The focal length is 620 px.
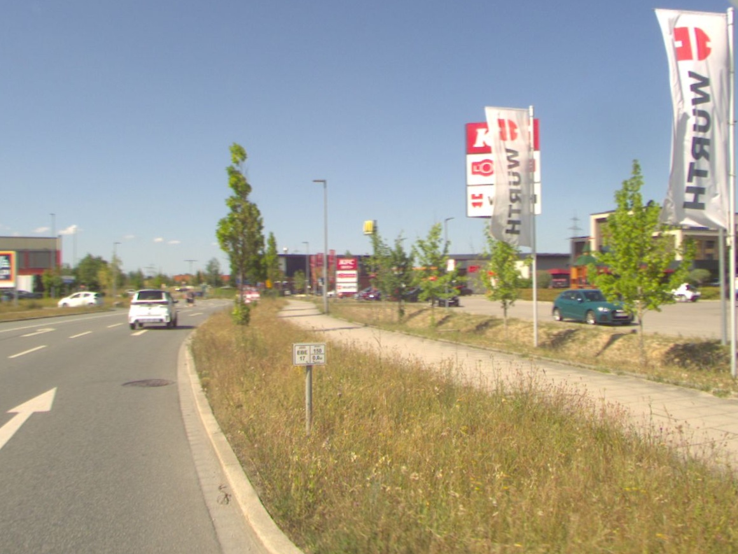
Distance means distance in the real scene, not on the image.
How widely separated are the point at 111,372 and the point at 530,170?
42.4 feet

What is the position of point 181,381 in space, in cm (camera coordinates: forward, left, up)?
(980, 297, -158)

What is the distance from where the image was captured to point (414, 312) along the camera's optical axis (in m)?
45.6

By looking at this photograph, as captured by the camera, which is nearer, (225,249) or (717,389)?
(717,389)

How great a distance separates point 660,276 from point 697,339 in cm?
550

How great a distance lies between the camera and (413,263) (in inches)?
1413

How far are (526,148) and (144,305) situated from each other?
47.5 ft

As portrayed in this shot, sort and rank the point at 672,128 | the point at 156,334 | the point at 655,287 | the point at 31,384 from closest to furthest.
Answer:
the point at 31,384 → the point at 672,128 → the point at 655,287 → the point at 156,334

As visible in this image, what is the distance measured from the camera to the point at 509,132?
18.3 m

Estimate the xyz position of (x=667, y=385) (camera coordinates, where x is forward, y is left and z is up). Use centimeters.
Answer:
(823, -384, -135)

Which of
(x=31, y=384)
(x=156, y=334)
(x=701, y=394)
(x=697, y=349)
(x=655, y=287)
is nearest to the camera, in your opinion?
(x=701, y=394)

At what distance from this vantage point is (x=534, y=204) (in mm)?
18700

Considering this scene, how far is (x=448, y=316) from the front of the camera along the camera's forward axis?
38.1 meters

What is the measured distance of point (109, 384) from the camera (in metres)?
9.42

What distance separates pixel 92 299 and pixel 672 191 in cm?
5214

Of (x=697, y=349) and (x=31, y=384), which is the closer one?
(x=31, y=384)

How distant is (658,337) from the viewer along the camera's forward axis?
2019 cm

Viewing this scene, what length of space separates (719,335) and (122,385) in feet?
60.7

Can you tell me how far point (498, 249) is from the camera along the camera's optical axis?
71.9ft

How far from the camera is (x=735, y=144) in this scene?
11978mm

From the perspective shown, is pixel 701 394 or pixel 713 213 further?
pixel 713 213

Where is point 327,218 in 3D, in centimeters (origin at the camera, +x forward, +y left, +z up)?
(3471, 235, 315)

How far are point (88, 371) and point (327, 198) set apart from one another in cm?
2469
